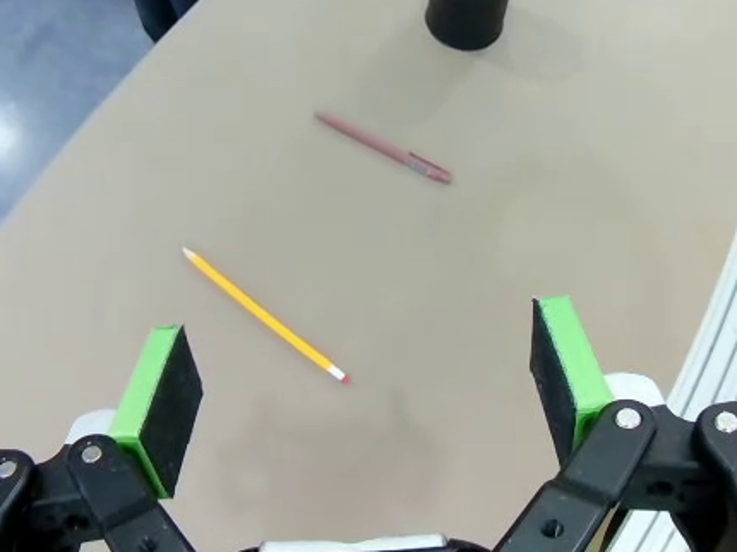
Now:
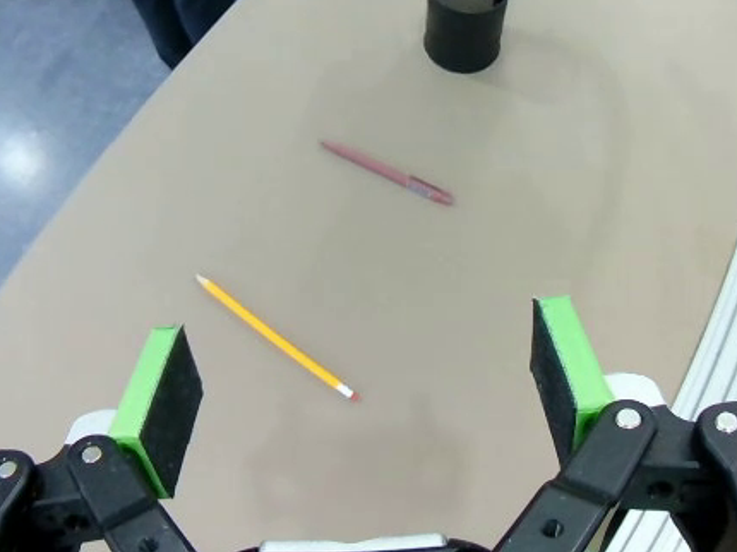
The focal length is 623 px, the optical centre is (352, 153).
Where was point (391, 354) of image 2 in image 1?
[384, 336]
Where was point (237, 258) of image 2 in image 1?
[224, 231]
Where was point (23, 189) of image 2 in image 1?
out of view
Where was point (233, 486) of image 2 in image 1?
[215, 471]
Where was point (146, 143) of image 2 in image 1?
[132, 109]
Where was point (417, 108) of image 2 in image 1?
[416, 84]
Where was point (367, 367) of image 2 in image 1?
[359, 350]
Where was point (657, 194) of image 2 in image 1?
[658, 182]
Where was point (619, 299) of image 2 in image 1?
[619, 287]
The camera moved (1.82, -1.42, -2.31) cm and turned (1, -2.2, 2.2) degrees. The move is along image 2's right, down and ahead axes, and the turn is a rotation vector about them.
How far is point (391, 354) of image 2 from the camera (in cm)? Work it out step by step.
Match in image 1: (384, 336)
Lens distortion: small
With the camera's turn undone = (384, 336) rotated by (-1, 2.2, -2.2) degrees = (416, 347)
Parallax in x = 416 - 391 = 25 px
Pixels from centre = 416 - 352 = 64 px
Depth = (focal length × move right - pixels from centre × move ahead) / parallax = (623 × 1.82 - 64 × (-2.31)) / 25 = (1133.86 - (-147.84)) / 25 = 1281.7 / 25 = 51.3 cm
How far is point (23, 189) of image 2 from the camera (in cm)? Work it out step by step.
Match in image 1: out of view, so can't triangulate
Depth ≈ 169.9 cm
